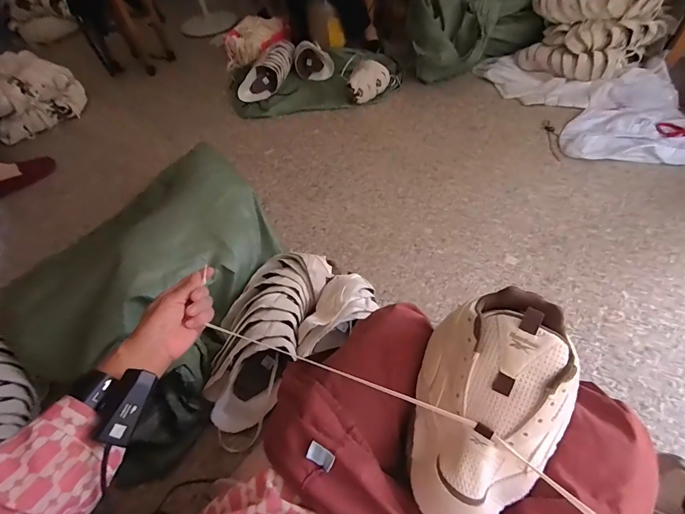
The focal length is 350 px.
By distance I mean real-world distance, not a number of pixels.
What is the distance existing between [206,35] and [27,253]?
1667mm

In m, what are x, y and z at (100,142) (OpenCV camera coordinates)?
(-0.877, -0.416, 1.260)

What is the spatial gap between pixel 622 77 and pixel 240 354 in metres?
1.764

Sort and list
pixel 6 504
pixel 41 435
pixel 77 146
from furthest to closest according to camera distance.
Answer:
pixel 77 146
pixel 41 435
pixel 6 504

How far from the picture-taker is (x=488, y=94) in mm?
1514

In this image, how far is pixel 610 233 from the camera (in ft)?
3.408

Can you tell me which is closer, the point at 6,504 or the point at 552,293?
the point at 6,504

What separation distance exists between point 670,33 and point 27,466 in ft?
7.482

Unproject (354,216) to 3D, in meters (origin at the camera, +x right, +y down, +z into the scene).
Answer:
(0.039, -0.133, 1.152)

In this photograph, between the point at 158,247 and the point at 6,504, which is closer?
the point at 6,504

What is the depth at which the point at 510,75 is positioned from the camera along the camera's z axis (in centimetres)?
152.2

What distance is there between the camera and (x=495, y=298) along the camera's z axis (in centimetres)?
38.3

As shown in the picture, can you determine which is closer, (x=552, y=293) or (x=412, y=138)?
(x=552, y=293)

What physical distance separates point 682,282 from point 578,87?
0.954m

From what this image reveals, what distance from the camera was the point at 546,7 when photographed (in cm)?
143.6

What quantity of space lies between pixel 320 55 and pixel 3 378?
1707 mm

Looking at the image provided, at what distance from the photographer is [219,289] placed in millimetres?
883

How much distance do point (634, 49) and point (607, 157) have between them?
0.621m

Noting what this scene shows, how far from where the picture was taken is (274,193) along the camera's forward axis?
1.255m

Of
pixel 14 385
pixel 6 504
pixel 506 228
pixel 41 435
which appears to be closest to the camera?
pixel 6 504

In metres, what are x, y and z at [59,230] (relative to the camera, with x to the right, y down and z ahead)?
(-0.981, -0.093, 1.207)

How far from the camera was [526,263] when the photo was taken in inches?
39.07

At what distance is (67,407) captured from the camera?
0.338 meters
